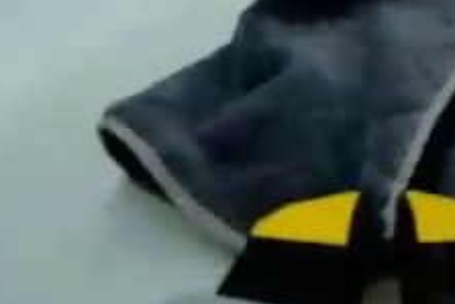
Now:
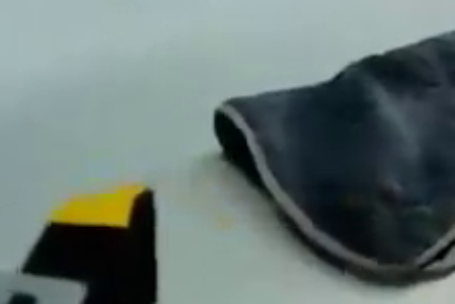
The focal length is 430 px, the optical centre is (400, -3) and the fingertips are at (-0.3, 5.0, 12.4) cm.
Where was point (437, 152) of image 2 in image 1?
[367, 75]
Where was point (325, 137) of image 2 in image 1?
[232, 112]
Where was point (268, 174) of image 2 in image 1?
[169, 181]
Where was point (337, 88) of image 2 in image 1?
[235, 48]
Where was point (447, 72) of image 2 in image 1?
out of view
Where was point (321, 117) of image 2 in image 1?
[224, 90]
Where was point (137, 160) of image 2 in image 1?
[56, 211]
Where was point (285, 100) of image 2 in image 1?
[175, 86]
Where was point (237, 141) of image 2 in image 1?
[128, 156]
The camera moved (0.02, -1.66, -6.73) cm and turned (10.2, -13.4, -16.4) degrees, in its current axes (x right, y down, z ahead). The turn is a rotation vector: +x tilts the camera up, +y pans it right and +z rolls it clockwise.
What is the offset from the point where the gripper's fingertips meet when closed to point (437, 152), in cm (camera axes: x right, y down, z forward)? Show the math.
Same point in image 1: (367, 75)
Lens distortion: too large to triangulate
Depth ≈ 23.5 cm
Right of the camera ≈ 2.1 cm
Down from the camera ≈ 8.9 cm
From the fingertips = (right, down, depth) - fingertips = (2.1, 8.9, 23.5) - (-0.3, 5.0, 12.4) = (2.4, 3.9, 11.1) cm
Would the fingertips close on that exact spot? no
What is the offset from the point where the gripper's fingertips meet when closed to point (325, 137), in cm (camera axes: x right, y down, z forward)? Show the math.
Same point in image 1: (232, 112)
Lens distortion: too large to triangulate
Depth ≈ 22.1 cm
Right of the camera ≈ -4.0 cm
Down from the camera ≈ 7.6 cm
From the fingertips = (right, down, depth) - fingertips = (-4.0, 7.6, 22.1) - (-0.3, 5.0, 12.4) = (-3.7, 2.6, 9.7) cm
Would the fingertips close on that exact spot? no
